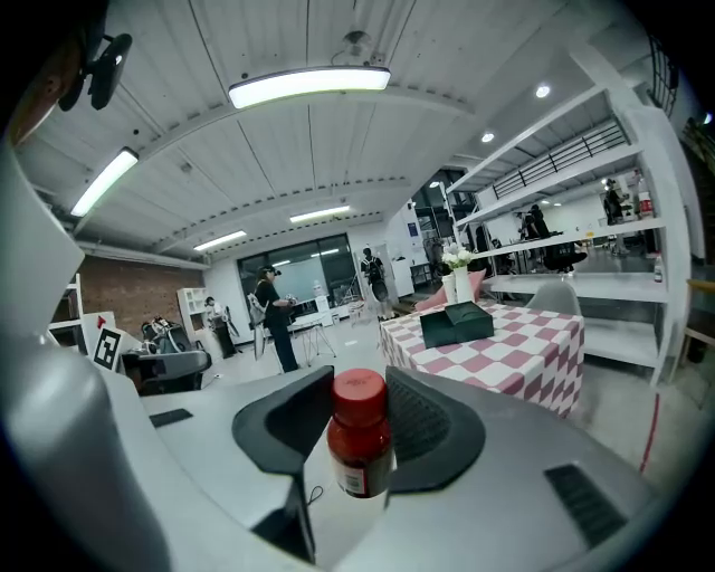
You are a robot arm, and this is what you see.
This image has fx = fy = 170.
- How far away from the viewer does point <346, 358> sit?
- 2.42 m
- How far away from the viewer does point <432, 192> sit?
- 5.82 m
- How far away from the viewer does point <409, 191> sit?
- 3.45 m
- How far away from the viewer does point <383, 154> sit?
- 2.33 m
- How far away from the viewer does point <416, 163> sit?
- 2.71 m
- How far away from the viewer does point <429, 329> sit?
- 0.76 m
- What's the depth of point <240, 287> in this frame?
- 4.45 m
